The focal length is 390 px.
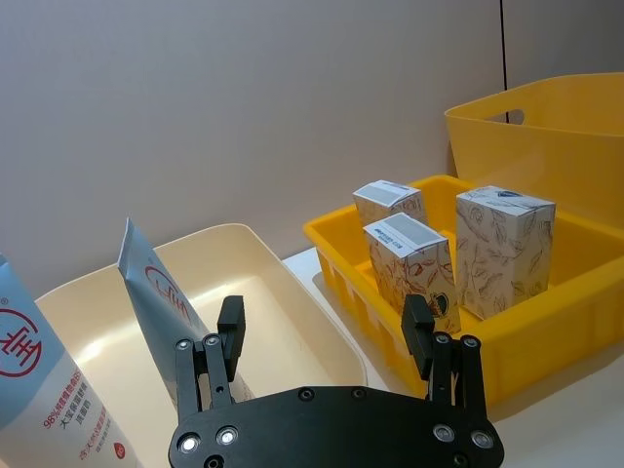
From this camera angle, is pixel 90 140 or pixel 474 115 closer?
pixel 90 140

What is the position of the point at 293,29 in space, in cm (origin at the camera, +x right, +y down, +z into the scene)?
(-1.9, -23.4, 43.2)

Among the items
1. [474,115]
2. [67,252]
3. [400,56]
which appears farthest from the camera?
[474,115]

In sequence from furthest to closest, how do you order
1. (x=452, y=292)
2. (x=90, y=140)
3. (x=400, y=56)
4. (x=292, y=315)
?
(x=400, y=56), (x=90, y=140), (x=292, y=315), (x=452, y=292)

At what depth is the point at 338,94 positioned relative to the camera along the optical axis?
0.48m

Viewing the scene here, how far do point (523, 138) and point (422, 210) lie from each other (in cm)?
14.8

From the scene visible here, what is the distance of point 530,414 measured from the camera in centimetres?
23.8

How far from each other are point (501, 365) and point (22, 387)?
0.26 metres

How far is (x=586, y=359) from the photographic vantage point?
10.34 inches

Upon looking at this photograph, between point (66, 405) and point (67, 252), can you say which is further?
point (67, 252)

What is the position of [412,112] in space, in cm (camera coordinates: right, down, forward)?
(13.9, -16.9, 52.3)

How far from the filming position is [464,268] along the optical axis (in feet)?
1.04

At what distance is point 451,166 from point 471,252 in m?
0.31

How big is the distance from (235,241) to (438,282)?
267 mm

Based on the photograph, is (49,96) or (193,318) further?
(49,96)

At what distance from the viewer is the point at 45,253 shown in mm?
416

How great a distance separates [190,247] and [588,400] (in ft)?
1.28

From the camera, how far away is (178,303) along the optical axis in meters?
0.20

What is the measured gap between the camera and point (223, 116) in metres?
0.43

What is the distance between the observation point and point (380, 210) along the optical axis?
1.109 feet

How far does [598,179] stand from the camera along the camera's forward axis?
326 millimetres

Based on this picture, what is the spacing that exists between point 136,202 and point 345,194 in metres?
0.26

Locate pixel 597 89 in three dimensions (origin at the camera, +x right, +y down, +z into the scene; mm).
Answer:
(382, -196, 507)
